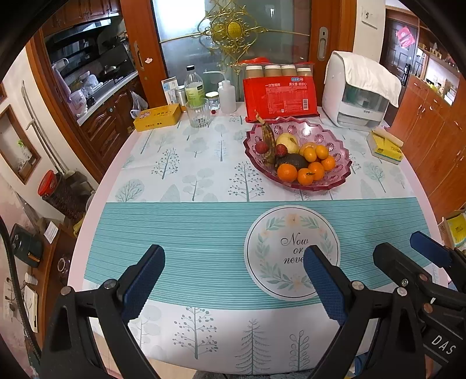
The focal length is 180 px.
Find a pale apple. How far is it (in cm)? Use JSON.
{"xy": [287, 141], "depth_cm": 42.6}
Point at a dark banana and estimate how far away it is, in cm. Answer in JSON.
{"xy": [268, 140], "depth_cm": 44.1}
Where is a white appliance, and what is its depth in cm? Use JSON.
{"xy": [358, 93], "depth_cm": 43.4}
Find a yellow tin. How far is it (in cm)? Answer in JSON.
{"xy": [157, 117], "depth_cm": 59.6}
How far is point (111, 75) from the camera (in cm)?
125.3
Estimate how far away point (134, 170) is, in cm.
49.7
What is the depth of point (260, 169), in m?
0.368
